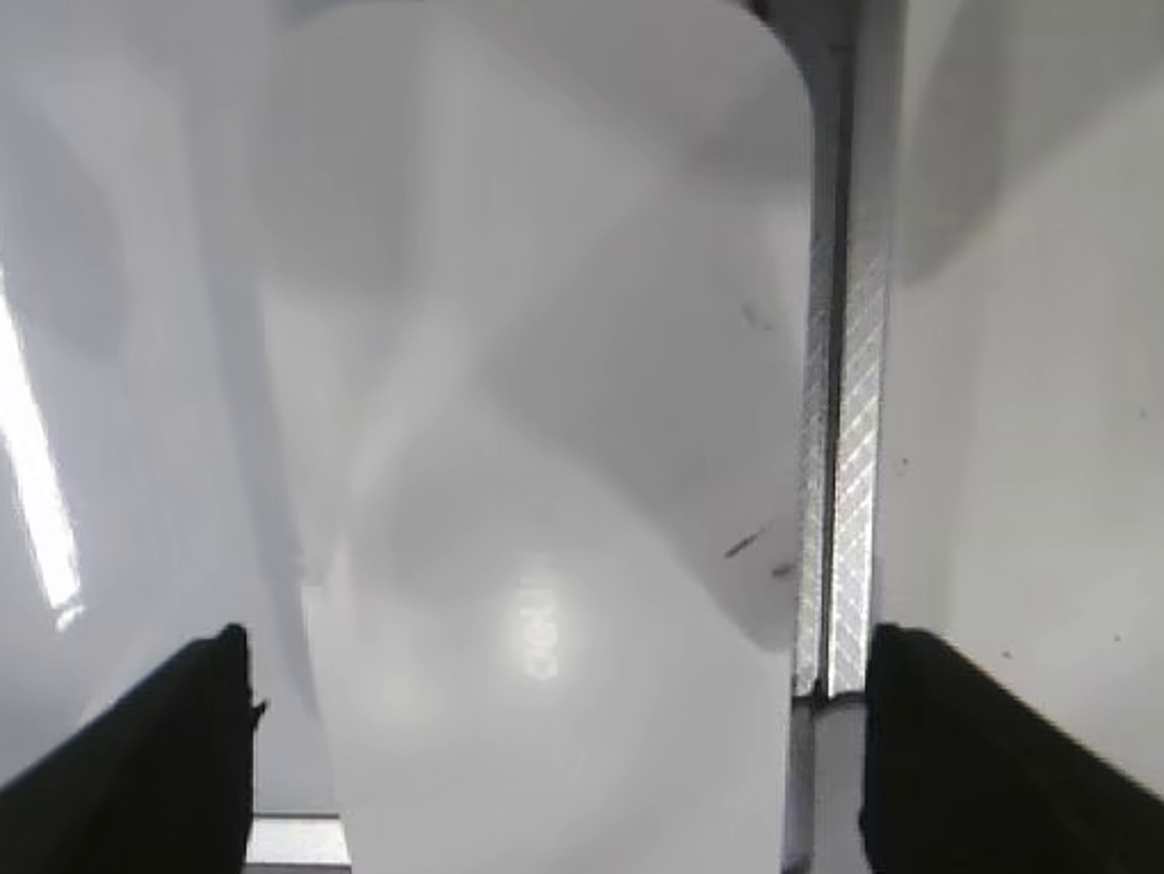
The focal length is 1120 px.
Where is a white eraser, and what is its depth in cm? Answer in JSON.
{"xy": [544, 468], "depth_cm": 12.8}
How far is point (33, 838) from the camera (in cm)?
8.0
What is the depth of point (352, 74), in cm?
11.8
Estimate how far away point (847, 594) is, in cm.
16.5
